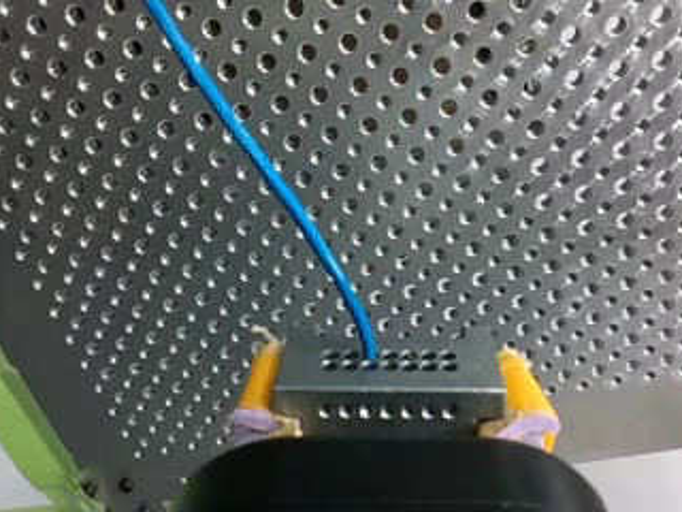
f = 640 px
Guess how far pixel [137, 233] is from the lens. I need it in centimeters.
I'd say 36.4 centimeters.
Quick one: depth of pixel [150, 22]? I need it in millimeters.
308 millimeters, roughly.
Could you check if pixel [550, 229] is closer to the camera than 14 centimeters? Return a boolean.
false
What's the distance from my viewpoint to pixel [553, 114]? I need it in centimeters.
Approximately 31.1 centimeters.
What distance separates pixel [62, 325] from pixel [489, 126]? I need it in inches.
Close to 10.9 inches.
